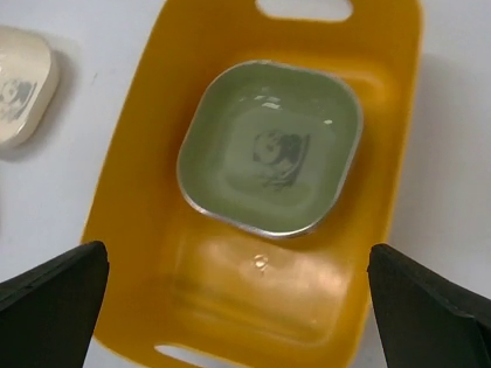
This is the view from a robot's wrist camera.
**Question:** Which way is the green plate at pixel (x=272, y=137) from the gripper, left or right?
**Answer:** Right

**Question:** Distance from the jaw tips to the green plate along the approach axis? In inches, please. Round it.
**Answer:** About 9 in

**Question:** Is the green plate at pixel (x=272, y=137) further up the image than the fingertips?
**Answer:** Yes

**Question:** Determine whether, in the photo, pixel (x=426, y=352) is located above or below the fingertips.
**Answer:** Below

